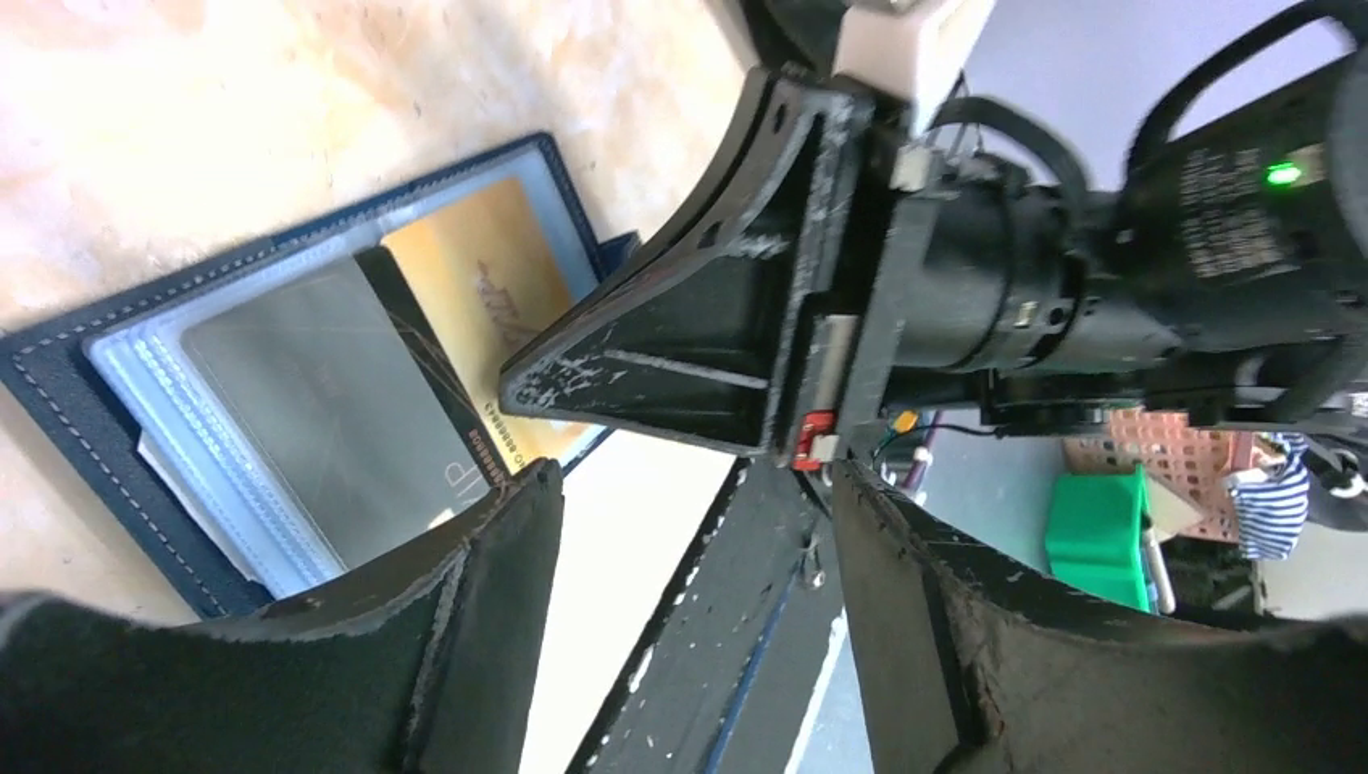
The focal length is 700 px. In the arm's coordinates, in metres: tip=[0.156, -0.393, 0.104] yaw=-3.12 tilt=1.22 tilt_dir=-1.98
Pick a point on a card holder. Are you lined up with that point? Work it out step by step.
Card holder: at (78, 407)
Where the gripper would land if lowered vertically: (467, 481)
Gap right in the picture ≈ -0.092 m
Gap up in the picture ≈ 0.013 m
Picture right, in the arm's axes = (cos(yaw), sin(yaw)) = (cos(-3.12), sin(-3.12)) = (-1.000, -0.022)
Picture up, in the arm's axes = (-sin(yaw), cos(yaw)) = (0.022, -1.000)
Move = gap right × picture right + gap up × picture up = -0.092 × (-1.000, -0.022) + 0.013 × (0.022, -1.000) = (0.092, -0.011) m
Target = tip + move = (0.156, -0.393) + (0.092, -0.011) = (0.248, -0.404) m
Length of the move = √(0.092² + (-0.011)²) = 0.093 m
Lined up (within 0.02 m)? 0.093 ≥ 0.02, so no
